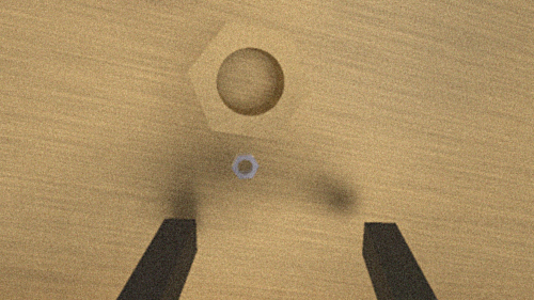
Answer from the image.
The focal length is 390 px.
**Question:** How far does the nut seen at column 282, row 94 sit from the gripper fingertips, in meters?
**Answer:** 0.058 meters

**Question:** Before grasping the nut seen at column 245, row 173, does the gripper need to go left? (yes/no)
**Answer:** Yes

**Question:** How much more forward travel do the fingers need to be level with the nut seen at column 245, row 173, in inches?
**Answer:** 0.4 inches

